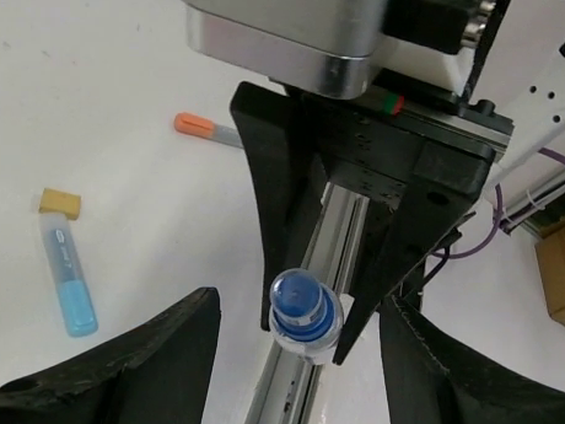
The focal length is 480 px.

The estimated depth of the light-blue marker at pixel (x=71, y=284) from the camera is forty-one centimetres.
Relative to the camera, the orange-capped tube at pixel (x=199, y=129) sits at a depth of sixty-one centimetres.
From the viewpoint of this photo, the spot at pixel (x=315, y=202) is twenty-two centimetres away.
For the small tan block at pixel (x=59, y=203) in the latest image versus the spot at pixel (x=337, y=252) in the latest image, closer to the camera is the small tan block at pixel (x=59, y=203) in the latest image.
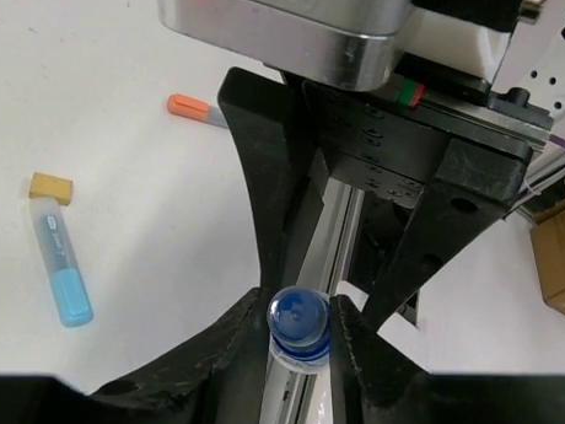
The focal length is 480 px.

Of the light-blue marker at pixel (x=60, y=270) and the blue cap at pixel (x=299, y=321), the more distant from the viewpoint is the light-blue marker.
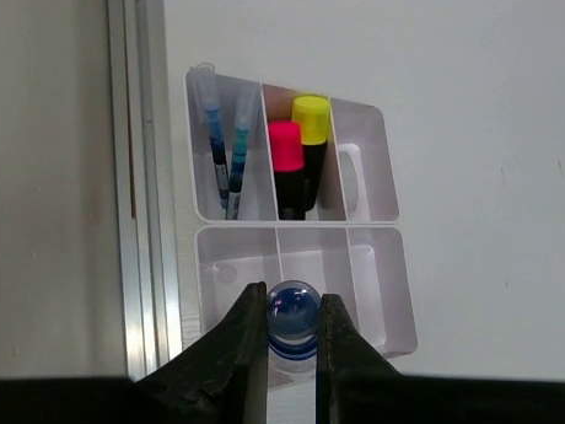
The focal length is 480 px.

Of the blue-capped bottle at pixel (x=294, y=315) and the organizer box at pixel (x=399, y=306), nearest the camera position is the blue-capped bottle.
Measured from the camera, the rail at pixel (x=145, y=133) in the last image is forty-four centimetres away.
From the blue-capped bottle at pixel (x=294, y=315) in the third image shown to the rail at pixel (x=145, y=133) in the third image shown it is thirty-four centimetres.
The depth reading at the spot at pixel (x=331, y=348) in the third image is nine centimetres.
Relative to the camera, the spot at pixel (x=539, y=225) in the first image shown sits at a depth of ninety-three centimetres.
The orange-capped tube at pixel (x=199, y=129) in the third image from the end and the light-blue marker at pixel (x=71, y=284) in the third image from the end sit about twenty-six centimetres from each other.
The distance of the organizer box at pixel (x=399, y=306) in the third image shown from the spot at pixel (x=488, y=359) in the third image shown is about twelve centimetres.
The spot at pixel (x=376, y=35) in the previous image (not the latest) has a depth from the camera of seven centimetres.
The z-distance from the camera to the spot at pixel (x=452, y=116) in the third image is forty-six centimetres.
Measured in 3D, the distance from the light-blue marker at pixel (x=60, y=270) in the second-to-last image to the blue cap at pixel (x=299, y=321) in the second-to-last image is thirty-two centimetres.
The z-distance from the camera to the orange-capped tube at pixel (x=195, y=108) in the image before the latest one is fifty-nine centimetres.
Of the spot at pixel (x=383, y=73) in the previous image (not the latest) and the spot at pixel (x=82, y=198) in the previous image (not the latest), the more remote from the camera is the spot at pixel (x=82, y=198) in the previous image (not the latest).
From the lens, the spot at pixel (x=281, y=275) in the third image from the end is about seventeen centimetres away.
